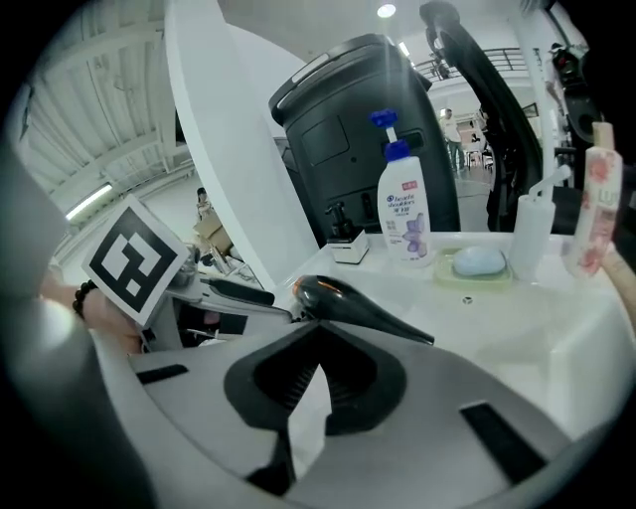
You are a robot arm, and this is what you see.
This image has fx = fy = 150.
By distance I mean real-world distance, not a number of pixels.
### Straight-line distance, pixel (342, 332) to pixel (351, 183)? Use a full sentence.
distance from pixel (342, 332) to pixel (351, 183) is roughly 48.5cm

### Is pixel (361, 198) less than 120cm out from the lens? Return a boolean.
true

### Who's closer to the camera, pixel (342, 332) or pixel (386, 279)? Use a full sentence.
For pixel (342, 332) versus pixel (386, 279), closer to the camera is pixel (342, 332).

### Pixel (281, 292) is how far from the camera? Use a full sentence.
The distance between the lens and pixel (281, 292) is 33.0cm.

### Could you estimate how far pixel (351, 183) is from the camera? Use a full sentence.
The camera is separated from pixel (351, 183) by 47.4cm.

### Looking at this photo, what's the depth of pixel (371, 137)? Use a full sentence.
Looking through the camera, pixel (371, 137) is about 36.5cm away.

